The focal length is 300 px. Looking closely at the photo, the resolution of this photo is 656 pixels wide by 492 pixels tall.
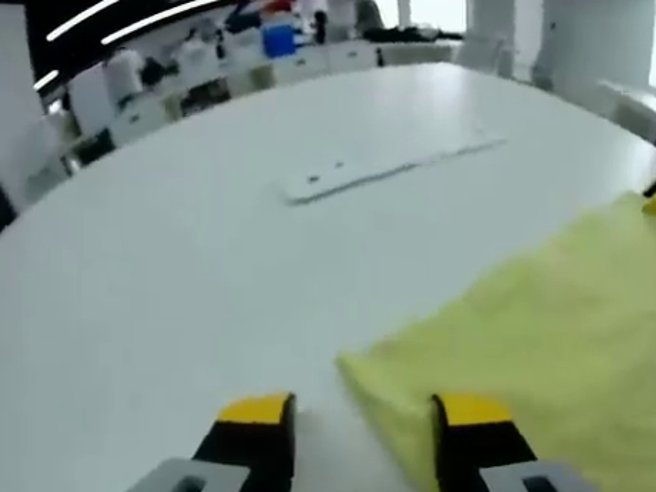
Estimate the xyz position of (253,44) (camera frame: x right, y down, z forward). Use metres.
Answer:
(-0.561, -1.414, 1.750)

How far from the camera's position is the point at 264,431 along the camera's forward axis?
0.263 feet

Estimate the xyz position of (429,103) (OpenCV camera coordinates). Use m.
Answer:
(0.165, -0.245, 0.453)

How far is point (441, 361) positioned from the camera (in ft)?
0.42

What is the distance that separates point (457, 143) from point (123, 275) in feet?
1.22

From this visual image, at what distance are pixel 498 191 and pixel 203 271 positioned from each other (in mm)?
250

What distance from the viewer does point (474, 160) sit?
28.3cm

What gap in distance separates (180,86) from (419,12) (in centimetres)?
468.8

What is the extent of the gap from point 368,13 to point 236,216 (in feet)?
14.68

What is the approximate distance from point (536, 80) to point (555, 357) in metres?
3.62

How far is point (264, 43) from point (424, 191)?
2.21m

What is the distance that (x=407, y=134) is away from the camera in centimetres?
34.8

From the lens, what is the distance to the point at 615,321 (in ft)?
0.38

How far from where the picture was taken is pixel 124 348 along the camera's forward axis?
164 mm

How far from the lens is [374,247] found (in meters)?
0.20

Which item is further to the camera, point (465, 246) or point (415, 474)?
point (465, 246)

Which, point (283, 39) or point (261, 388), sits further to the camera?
point (283, 39)

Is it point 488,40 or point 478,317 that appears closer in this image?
point 478,317

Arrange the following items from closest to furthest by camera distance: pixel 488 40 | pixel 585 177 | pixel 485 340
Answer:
pixel 485 340 < pixel 585 177 < pixel 488 40

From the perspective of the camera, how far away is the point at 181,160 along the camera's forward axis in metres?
0.41

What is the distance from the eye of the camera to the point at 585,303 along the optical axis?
13.1cm

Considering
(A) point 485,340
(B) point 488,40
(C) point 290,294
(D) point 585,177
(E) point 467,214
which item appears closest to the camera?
(A) point 485,340

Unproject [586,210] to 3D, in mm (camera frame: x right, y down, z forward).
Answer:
(228, -38, 196)
